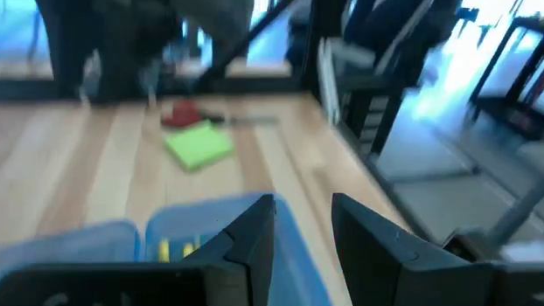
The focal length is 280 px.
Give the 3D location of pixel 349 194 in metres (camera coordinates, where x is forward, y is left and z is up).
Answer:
(0.376, -0.104, -0.056)

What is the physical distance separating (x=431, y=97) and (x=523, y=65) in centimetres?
74.2

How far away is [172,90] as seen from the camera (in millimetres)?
539

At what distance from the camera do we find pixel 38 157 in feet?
1.261

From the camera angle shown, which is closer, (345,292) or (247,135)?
(345,292)

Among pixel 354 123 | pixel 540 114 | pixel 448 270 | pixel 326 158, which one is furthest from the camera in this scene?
pixel 540 114

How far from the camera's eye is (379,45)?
657mm

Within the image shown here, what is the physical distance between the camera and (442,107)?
2.635 meters

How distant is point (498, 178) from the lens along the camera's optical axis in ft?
5.921

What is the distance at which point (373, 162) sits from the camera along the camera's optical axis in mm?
438

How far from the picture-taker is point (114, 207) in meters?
0.328

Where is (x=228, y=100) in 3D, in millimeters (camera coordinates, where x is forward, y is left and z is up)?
(563, 85, 104)

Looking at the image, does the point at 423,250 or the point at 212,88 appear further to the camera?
the point at 212,88

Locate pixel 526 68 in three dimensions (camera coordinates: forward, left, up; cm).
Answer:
(227.5, -208.9, 69.2)

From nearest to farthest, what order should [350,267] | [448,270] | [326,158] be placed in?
[448,270]
[350,267]
[326,158]

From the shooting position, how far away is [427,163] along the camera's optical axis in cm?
188.2

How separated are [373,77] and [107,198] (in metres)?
0.590

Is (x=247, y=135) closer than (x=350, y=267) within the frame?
No

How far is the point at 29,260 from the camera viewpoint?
0.857 feet

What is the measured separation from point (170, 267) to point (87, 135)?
19.02 inches

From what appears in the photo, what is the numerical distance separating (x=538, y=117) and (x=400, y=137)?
3.682 feet

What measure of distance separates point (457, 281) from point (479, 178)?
2.191 m

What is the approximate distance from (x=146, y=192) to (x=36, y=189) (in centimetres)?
12.8
